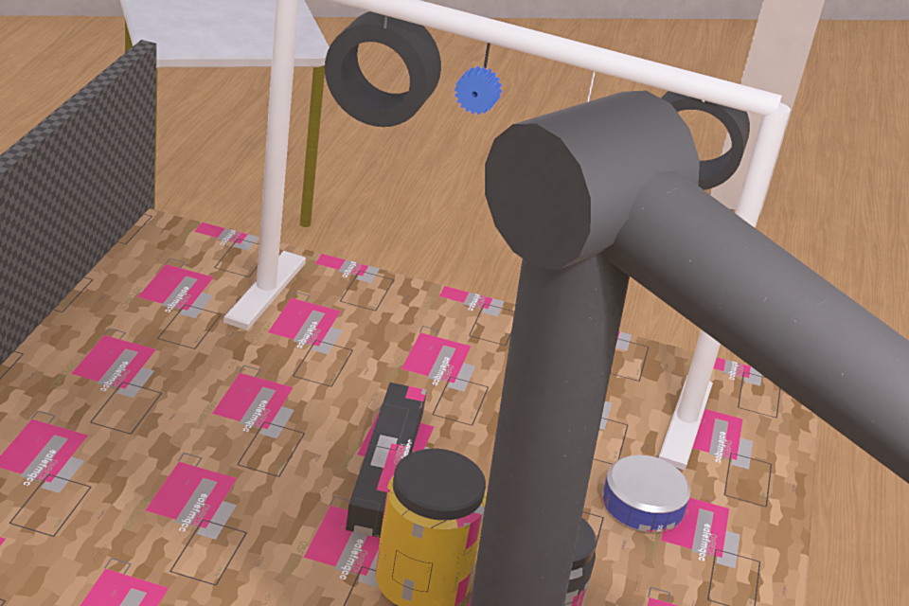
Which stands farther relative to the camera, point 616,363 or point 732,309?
point 616,363

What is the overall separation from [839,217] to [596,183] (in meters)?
3.222

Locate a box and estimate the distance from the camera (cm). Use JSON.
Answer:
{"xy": [384, 456], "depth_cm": 139.0}

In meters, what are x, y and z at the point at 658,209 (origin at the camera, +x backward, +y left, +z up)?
(-0.832, -0.121, 0.055)

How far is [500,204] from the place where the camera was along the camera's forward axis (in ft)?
2.841

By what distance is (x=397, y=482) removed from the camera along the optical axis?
4.004 feet

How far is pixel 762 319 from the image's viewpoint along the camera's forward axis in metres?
0.827

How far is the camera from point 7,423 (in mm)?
1406

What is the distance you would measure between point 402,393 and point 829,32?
3950 mm

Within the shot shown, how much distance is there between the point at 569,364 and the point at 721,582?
0.543 metres

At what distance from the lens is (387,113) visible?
148.1cm

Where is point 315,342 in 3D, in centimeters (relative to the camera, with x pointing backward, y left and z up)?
(-159.0, 15.7, -4.4)

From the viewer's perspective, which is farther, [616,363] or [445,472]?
[616,363]

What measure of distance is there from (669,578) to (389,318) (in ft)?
1.565

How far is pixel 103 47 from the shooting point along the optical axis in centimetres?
412.1

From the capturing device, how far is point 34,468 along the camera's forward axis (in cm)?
135.9

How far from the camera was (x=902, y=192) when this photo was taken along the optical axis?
4.052m

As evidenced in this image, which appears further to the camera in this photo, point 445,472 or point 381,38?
point 381,38

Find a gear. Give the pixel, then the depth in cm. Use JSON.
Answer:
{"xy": [478, 90], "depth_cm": 140.7}
